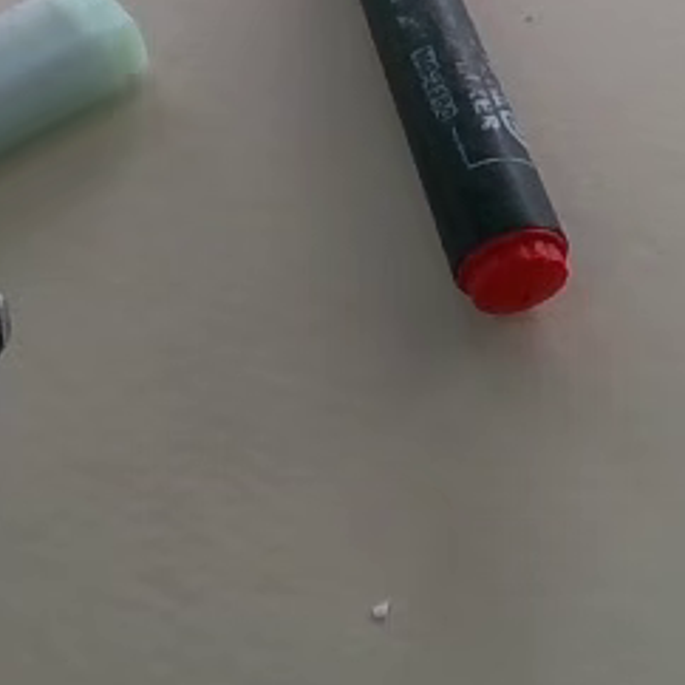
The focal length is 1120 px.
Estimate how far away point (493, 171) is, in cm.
16.7
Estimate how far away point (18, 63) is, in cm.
20.7
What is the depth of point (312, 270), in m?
0.179
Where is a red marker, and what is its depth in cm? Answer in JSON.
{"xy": [505, 244], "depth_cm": 16.2}
